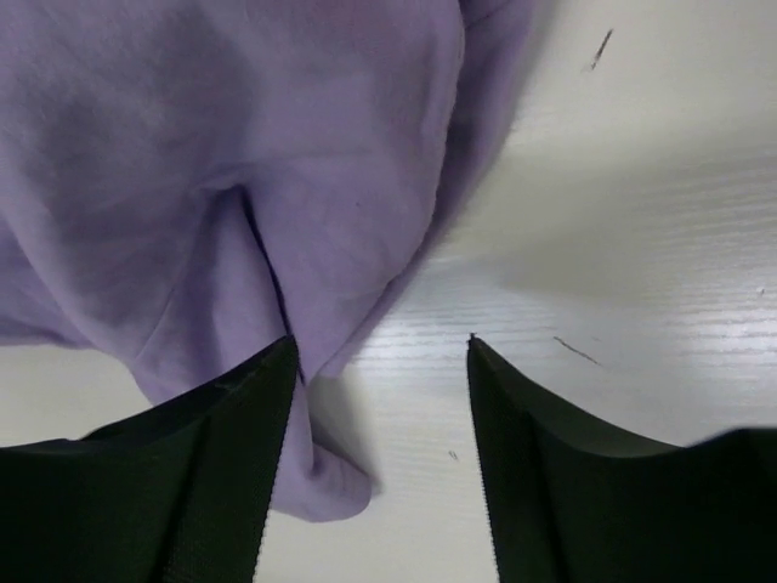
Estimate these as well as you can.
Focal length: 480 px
Input: can u tell if the lavender cloth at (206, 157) is left or right of gripper
Return JSON.
Output: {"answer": "left"}
Input: How much reach is still needed along the approach axis to get level with the lavender cloth? Report lengths in cm. Return JSON.
Output: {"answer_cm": 3.7}
